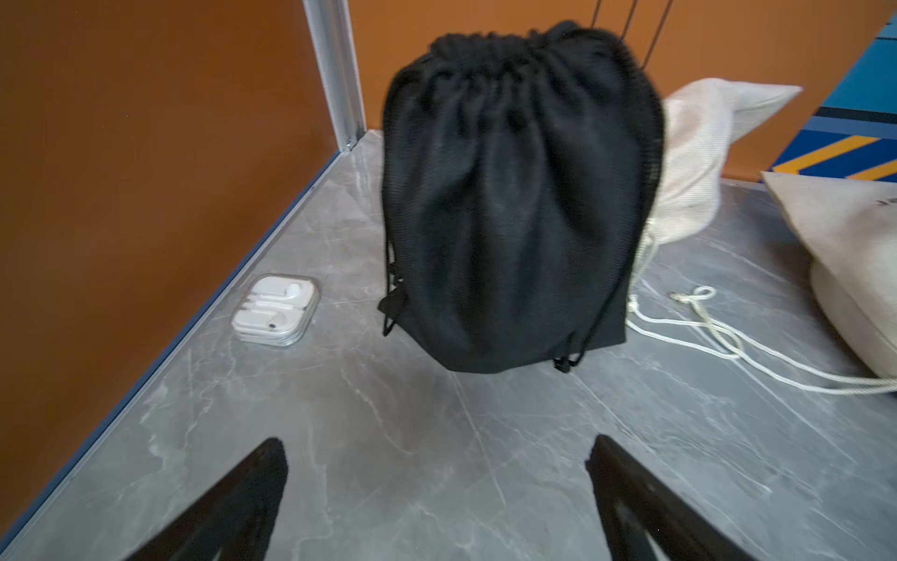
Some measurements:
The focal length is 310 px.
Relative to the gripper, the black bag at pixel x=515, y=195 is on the right.
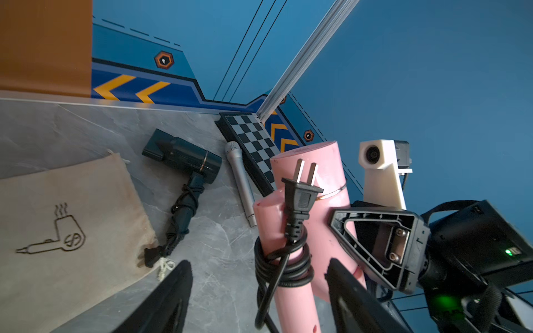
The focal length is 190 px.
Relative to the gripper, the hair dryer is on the left.
